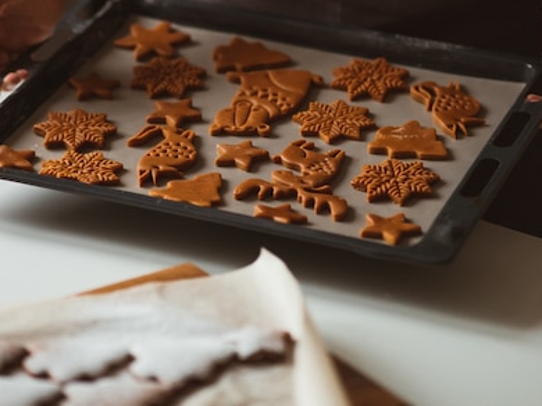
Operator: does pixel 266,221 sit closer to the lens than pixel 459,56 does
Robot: yes
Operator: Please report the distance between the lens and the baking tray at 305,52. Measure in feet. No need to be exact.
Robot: 5 ft
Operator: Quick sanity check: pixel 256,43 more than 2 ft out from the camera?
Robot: yes
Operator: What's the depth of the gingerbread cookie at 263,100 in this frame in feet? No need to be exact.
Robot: 5 ft
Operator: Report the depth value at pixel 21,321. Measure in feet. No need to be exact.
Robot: 4 ft
